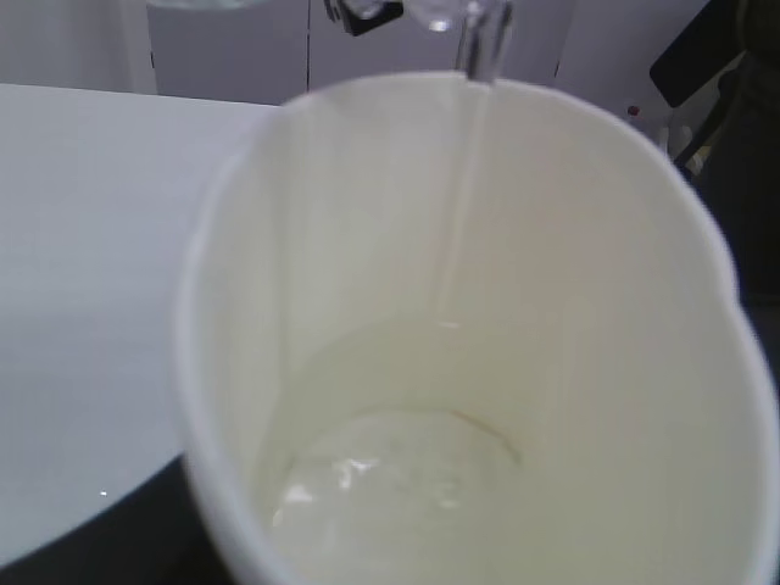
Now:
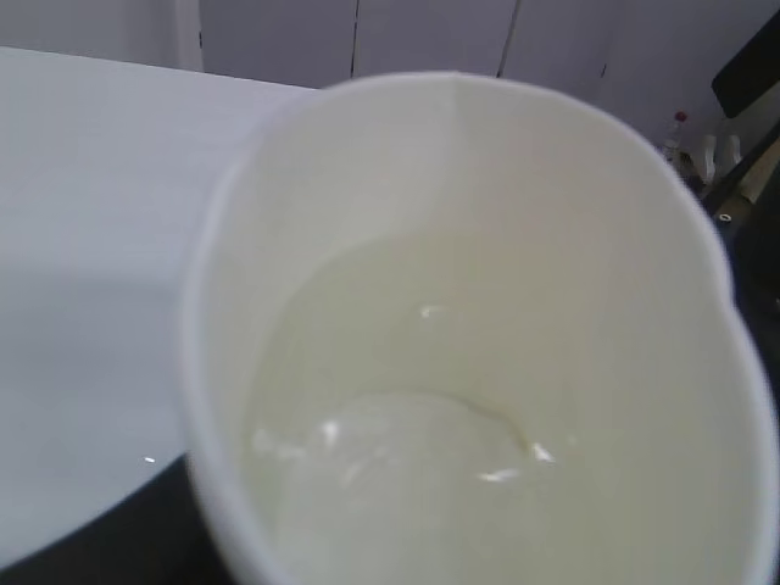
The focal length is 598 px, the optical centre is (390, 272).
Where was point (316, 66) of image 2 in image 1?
[271, 81]
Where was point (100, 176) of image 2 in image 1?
[43, 208]
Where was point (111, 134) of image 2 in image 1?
[54, 165]
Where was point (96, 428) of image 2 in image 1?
[47, 465]
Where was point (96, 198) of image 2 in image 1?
[40, 230]
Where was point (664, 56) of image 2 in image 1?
[612, 53]
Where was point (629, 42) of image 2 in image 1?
[577, 40]
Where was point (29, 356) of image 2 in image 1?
out of view
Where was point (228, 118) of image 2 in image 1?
[174, 141]
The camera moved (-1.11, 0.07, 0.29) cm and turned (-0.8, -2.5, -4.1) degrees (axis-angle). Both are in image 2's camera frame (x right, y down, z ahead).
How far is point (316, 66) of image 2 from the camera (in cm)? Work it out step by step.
In image 1: (271, 81)
Lens distortion: small
With the camera's turn undone = (271, 81) rotated by (0.8, 2.5, 4.1) degrees = (312, 66)
Parallax in x = 312 - 316 = -4 px, too small to triangulate
Estimated depth: about 157.1 cm
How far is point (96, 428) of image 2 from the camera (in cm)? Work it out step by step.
In image 1: (47, 465)
Lens distortion: small
With the camera's turn undone = (47, 465) rotated by (0.8, 2.5, 4.1) degrees = (70, 428)
Parallax in x = 70 - 96 = -26 px
Pixels from centre = 70 - 390 = -320 px
Depth = (focal length * move right - pixels from centre * move ahead) / parallax = (598 * (-1.11) - (-320) * 0.29) / (-26) = (-663.78 - (-92.8)) / (-26) = -570.98 / (-26) = 22.0 cm
